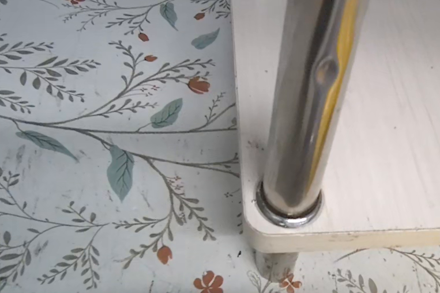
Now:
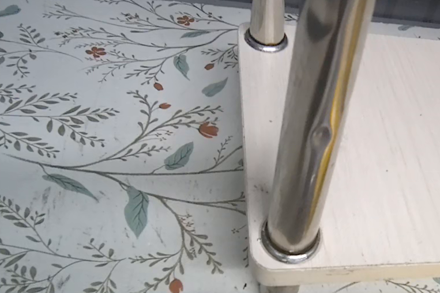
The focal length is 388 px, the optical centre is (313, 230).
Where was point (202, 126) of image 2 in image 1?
[192, 81]
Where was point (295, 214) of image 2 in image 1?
[294, 172]
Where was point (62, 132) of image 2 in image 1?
[37, 85]
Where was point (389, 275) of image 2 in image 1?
[395, 242]
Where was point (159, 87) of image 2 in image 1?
[144, 37]
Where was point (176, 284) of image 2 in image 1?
[165, 251]
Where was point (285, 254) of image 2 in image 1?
[283, 218]
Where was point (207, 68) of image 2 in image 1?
[197, 17]
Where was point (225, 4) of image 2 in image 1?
out of view
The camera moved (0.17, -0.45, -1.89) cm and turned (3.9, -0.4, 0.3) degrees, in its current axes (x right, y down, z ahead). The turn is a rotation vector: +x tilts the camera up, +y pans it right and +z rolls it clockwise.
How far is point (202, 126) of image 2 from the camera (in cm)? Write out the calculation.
Same point in image 1: (192, 81)
Lens distortion: small, but non-square pixels can throw off triangulation
Depth by eye ~ 31.1 cm
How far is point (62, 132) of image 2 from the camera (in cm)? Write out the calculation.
Same point in image 1: (37, 85)
Lens distortion: small, but non-square pixels can throw off triangulation
Depth by eye ~ 28.4 cm
